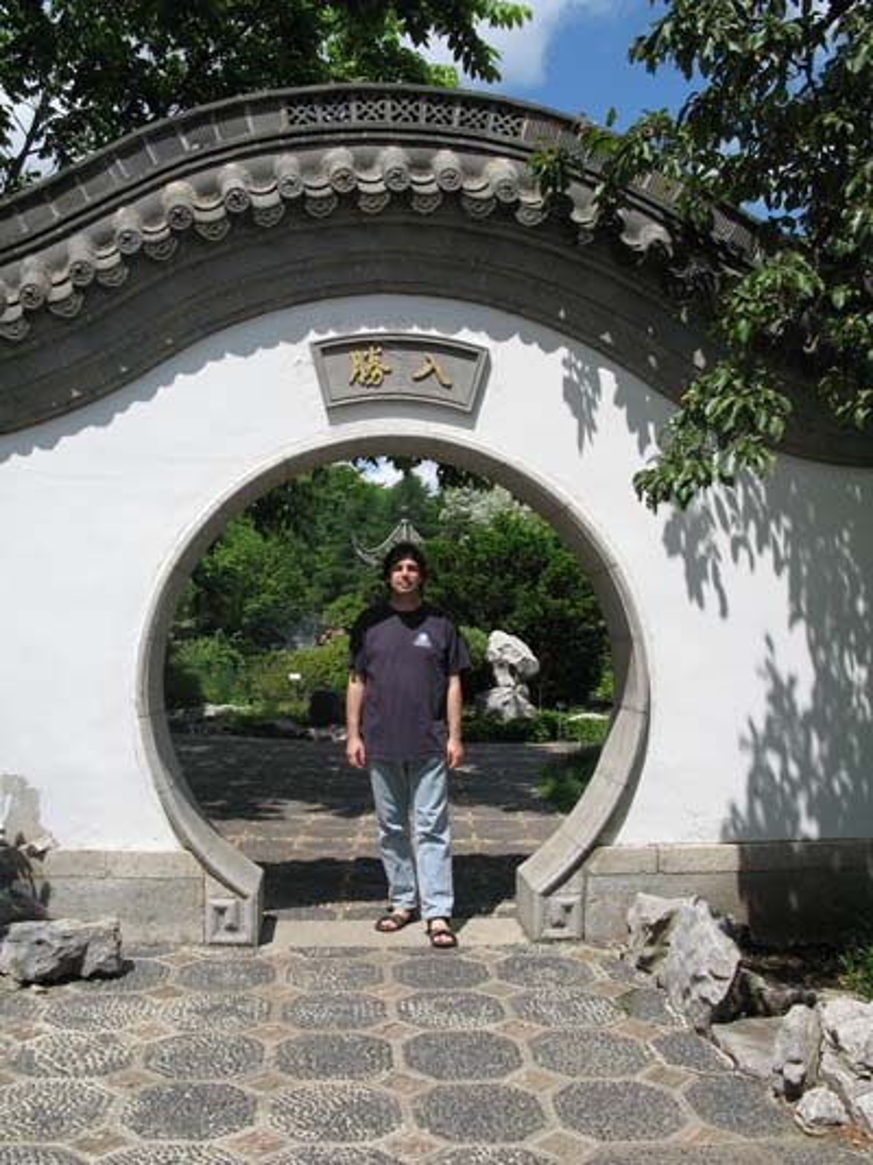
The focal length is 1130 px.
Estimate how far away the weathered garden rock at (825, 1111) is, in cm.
388.1
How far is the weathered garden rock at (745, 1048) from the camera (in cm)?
450.4
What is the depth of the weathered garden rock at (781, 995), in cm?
484.0
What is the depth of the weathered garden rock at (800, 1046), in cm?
409.0
